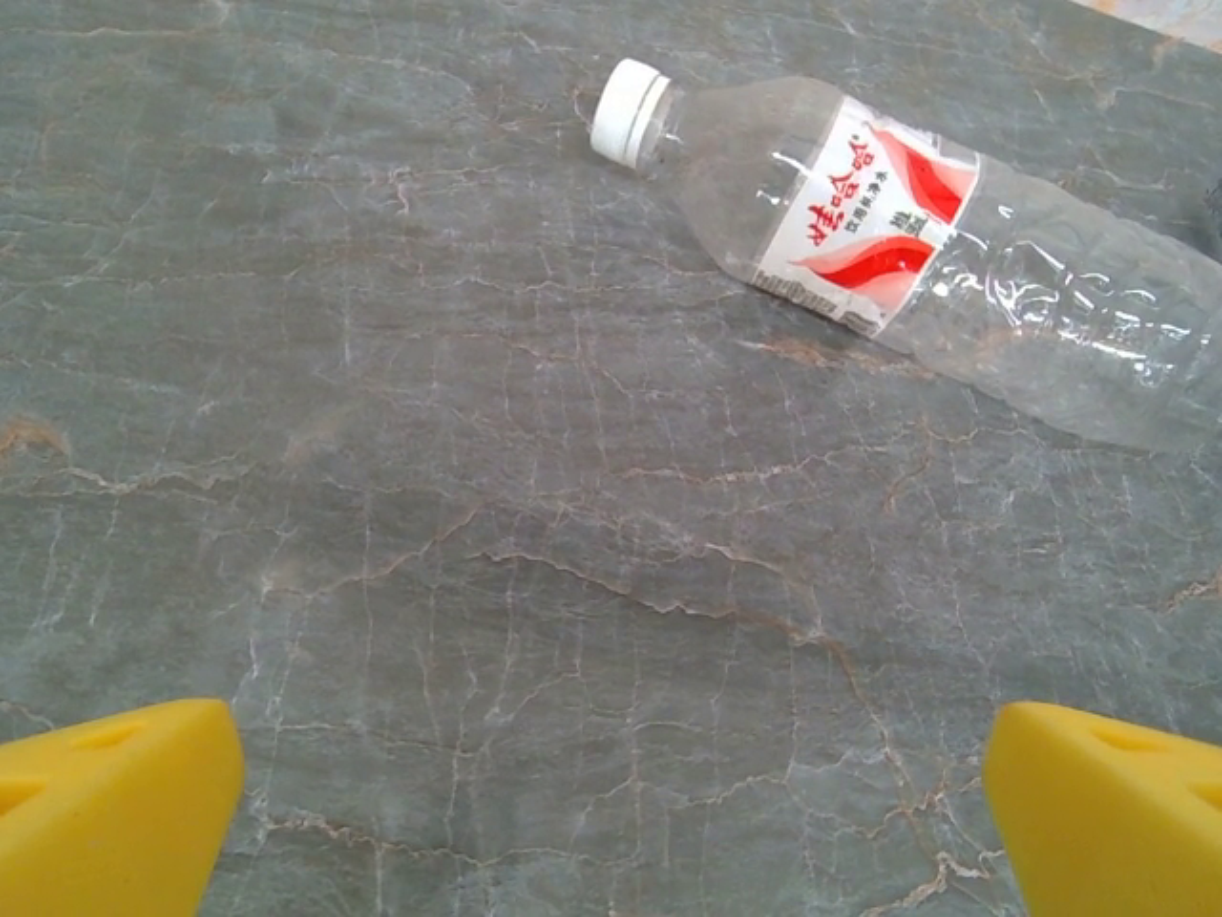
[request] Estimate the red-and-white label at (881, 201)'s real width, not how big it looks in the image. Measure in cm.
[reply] Probably around 4.6 cm.
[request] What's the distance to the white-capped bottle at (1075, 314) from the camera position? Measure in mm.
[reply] Close to 227 mm.
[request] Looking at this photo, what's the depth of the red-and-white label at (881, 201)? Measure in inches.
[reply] Depth: 8.8 in.
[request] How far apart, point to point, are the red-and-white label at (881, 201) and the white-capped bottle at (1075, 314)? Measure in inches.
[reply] Around 2.7 in, point to point.
